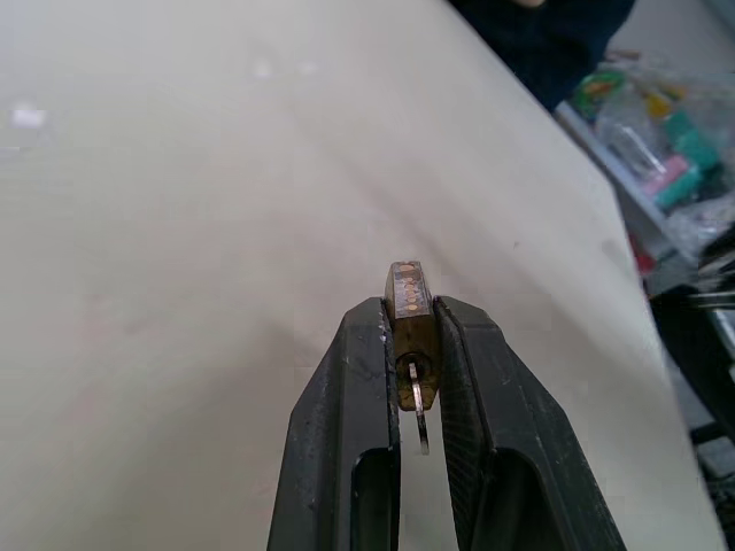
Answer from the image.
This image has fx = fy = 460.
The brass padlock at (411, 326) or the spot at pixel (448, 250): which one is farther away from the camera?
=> the spot at pixel (448, 250)
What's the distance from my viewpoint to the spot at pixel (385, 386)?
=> 6.8 cm
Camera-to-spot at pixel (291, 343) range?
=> 10.3 cm
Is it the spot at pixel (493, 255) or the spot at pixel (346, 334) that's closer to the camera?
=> the spot at pixel (346, 334)
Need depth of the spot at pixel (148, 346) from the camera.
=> 8.8 cm
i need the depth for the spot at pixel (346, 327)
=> 8.1 cm
